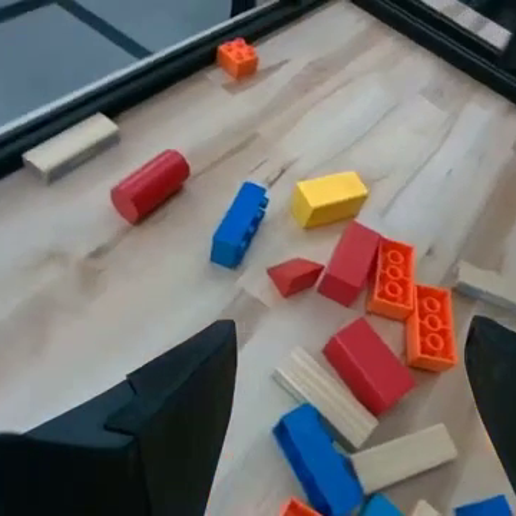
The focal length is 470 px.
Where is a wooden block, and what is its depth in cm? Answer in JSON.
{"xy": [390, 463], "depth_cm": 29.9}
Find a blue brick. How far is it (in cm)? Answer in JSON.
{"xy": [333, 488], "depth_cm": 26.6}
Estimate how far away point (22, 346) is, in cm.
29.3
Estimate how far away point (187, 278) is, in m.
0.35
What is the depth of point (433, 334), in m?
0.35
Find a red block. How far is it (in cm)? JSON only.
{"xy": [374, 373], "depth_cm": 31.5}
